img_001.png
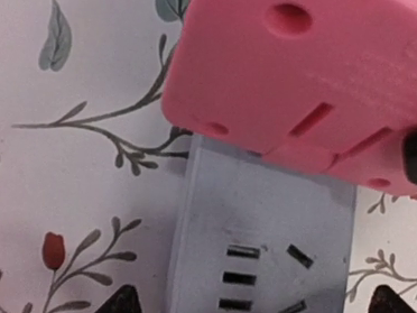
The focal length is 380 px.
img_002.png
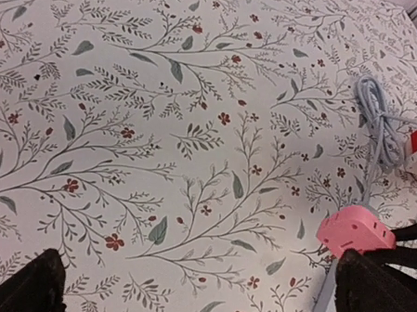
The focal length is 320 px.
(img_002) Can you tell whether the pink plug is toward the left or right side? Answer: right
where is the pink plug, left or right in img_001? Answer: right
